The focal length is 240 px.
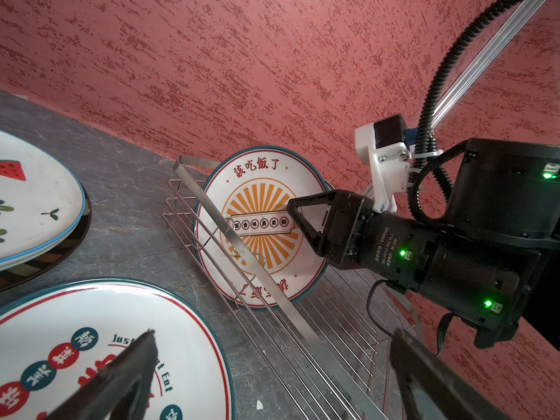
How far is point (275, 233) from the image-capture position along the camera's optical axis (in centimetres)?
31.7

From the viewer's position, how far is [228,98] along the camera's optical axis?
1.757 feet

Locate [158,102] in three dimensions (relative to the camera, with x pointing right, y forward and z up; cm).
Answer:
(-25.5, 48.7, 21.1)

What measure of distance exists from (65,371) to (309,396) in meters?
0.266

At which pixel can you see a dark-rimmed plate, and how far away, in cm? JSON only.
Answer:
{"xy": [31, 268], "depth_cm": 19.4}

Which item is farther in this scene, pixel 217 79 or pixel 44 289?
pixel 217 79

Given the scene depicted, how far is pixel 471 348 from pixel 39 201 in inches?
36.81

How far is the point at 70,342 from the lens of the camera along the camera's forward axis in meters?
0.185

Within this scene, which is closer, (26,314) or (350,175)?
(26,314)

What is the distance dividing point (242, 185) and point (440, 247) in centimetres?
24.3

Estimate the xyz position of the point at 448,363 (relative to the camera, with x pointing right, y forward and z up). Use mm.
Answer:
(470, 673, -399)

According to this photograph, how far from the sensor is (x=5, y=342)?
15.7cm

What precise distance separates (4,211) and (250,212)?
244 millimetres

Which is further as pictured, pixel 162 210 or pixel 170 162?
pixel 170 162

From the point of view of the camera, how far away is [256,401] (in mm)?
260

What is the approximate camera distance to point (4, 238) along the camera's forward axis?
19.0cm

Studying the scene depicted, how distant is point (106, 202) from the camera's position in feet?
1.085

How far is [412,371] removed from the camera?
8.2 cm
